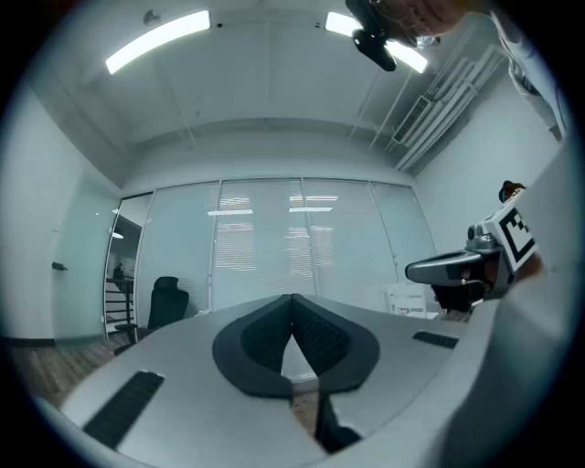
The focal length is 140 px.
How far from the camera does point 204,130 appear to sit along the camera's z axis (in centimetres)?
198.2

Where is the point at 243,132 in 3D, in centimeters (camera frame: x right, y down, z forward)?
(-88.9, -183.1, 213.2)

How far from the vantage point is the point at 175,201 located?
1579 mm

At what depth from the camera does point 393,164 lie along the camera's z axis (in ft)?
7.605

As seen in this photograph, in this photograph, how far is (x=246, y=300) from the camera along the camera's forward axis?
4.229 feet

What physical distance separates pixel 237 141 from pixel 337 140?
1860mm

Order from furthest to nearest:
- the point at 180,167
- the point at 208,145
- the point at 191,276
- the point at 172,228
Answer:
the point at 208,145 > the point at 180,167 > the point at 172,228 > the point at 191,276

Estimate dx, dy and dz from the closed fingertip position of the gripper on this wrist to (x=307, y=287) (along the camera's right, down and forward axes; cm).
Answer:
(15.6, 54.0, 129.3)

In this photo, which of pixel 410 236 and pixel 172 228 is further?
pixel 410 236

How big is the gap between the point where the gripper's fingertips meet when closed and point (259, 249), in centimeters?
143.6

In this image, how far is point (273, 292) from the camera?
1346mm

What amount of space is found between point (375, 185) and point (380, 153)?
3.473 feet

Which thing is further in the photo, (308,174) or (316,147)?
(316,147)

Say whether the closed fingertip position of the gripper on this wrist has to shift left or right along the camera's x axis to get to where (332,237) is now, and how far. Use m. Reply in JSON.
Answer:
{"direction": "right", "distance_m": 0.479}

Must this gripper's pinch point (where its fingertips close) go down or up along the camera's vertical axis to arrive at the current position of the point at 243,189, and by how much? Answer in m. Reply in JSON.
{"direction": "up", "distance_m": 0.616}

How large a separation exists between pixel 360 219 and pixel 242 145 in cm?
217.9

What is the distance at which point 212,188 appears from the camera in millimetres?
1699

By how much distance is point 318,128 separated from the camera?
2.260 metres

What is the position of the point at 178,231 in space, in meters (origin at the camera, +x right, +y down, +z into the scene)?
(-1.424, -0.001, 1.449)

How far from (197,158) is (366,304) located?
3.205 meters

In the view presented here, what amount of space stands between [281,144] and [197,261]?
6.983ft

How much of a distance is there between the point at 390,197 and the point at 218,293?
2.802 metres

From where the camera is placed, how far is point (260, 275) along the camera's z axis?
139.5cm

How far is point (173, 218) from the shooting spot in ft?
4.898

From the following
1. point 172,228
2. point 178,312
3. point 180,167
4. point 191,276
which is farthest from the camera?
point 180,167

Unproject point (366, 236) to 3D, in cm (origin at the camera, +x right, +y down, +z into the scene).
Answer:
(97.5, 6.0, 169.3)
